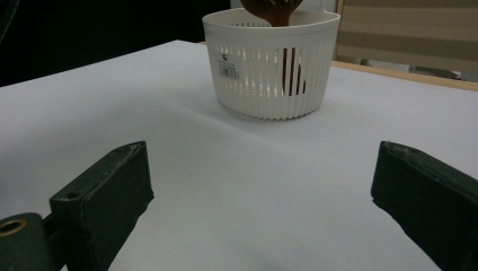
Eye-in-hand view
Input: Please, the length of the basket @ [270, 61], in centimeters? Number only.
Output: 13.5
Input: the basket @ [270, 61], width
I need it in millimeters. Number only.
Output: 96
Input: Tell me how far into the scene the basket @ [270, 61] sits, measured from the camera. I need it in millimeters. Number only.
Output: 240
